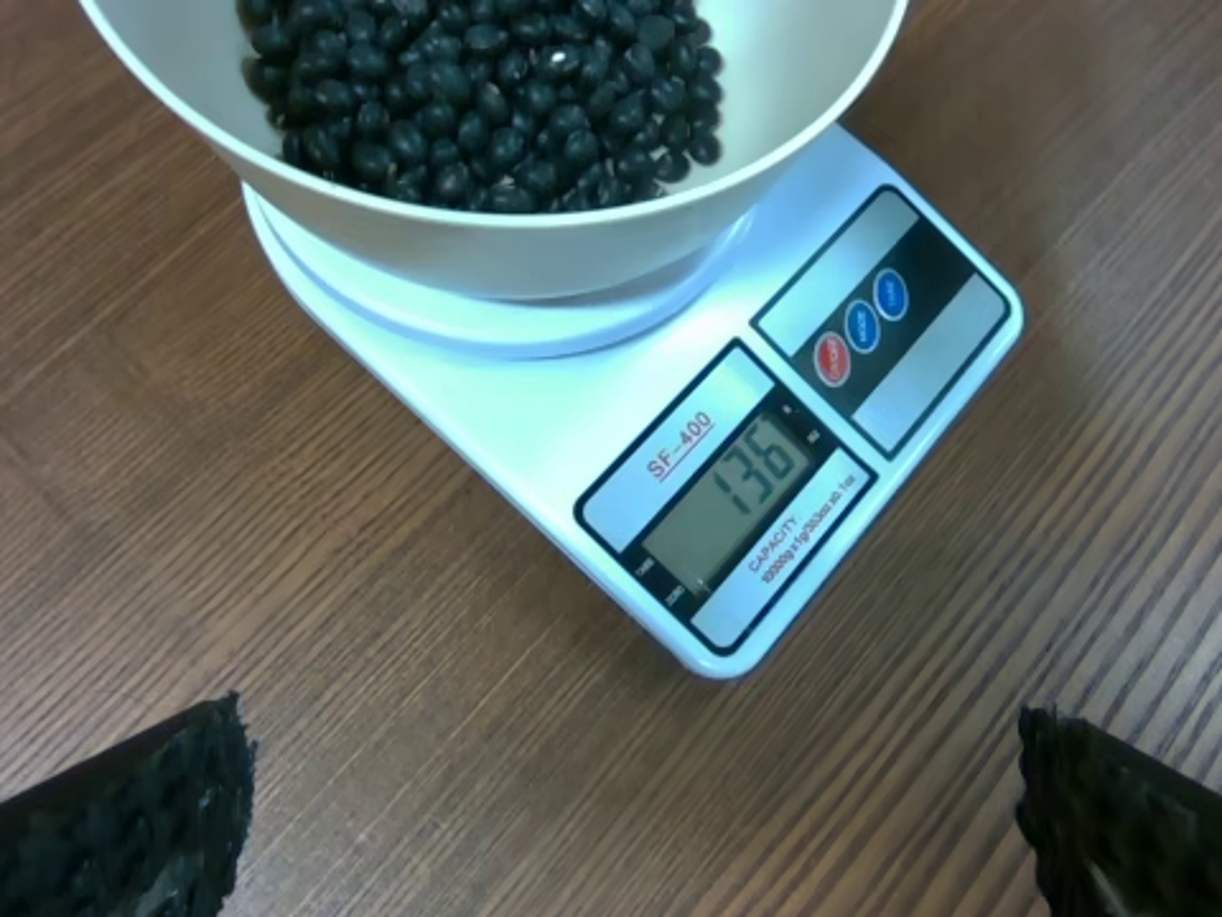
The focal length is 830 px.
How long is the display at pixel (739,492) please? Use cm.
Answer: 5.0 cm
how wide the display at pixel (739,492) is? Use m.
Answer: 0.020 m
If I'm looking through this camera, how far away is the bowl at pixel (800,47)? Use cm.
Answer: 20.5 cm
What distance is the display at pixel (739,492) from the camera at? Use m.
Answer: 0.221 m
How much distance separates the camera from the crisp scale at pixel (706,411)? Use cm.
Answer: 22.3 cm
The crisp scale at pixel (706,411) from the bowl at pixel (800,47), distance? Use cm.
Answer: 9.4 cm
